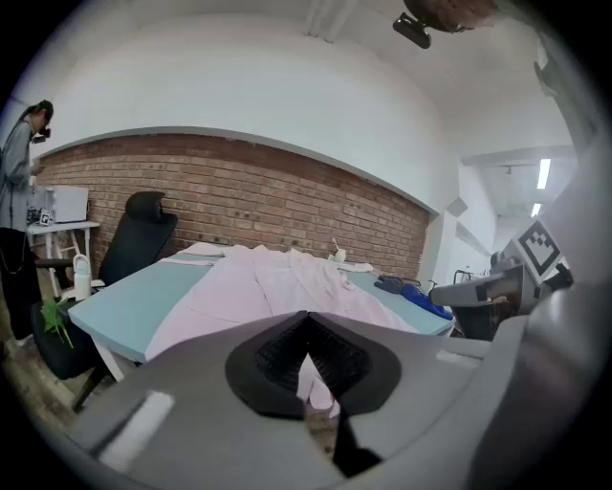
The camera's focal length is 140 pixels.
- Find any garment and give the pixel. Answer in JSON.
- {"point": [267, 286]}
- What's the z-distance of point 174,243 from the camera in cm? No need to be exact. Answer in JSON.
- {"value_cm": 74}
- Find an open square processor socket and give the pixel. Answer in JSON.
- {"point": null}
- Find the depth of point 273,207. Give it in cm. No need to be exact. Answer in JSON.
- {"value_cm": 90}
